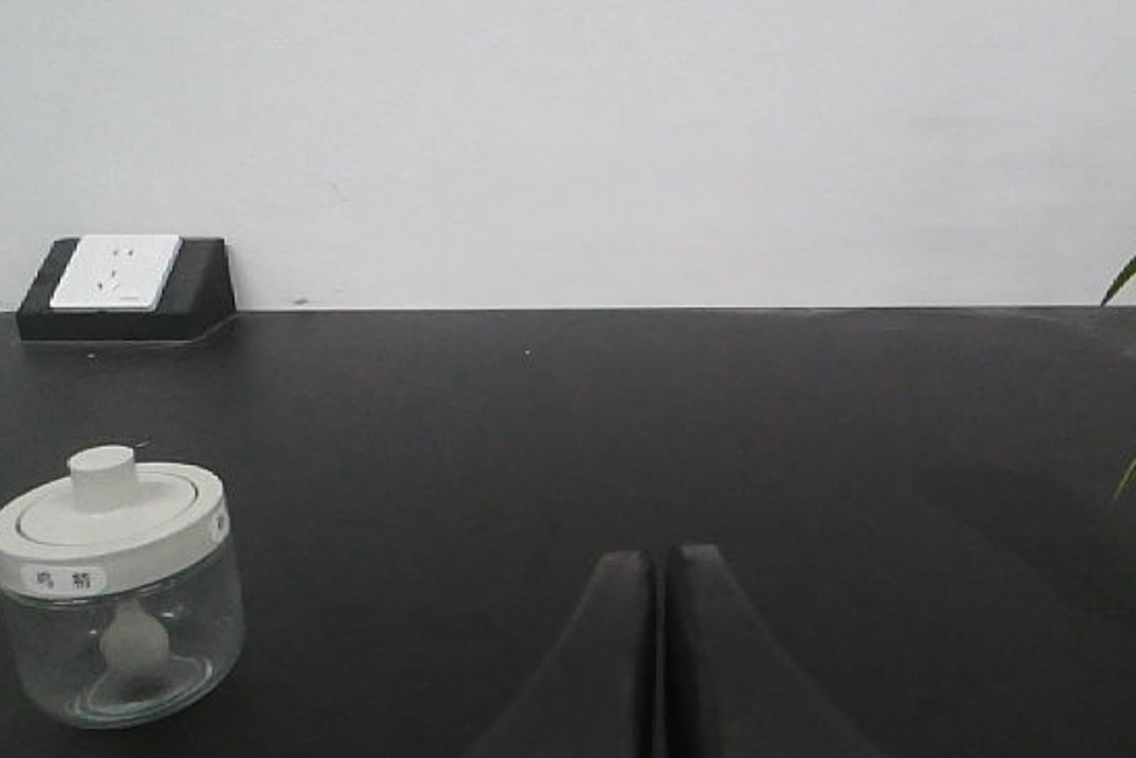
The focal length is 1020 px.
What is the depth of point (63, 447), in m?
0.66
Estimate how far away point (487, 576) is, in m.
0.50
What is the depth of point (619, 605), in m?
0.10
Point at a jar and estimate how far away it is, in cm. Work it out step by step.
Position in the image: (115, 588)
Endpoints: (92, 450), (151, 720)
Span in the image = sqrt((151 - 92)^2 + (720 - 450)^2) = 276 px
True span ≈ 10.5 cm
Depth = focal length * true span / span in the image = 1020 * 10.5 / 276 = 38.8 cm
